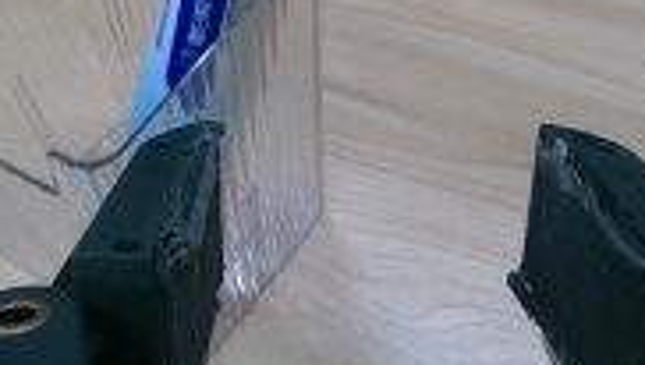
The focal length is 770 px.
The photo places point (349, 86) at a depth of 32.1 centimetres.
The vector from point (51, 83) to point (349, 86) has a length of 11.8 centimetres.
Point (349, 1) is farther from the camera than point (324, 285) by 9.7 centimetres.
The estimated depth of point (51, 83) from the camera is 27.7 centimetres.
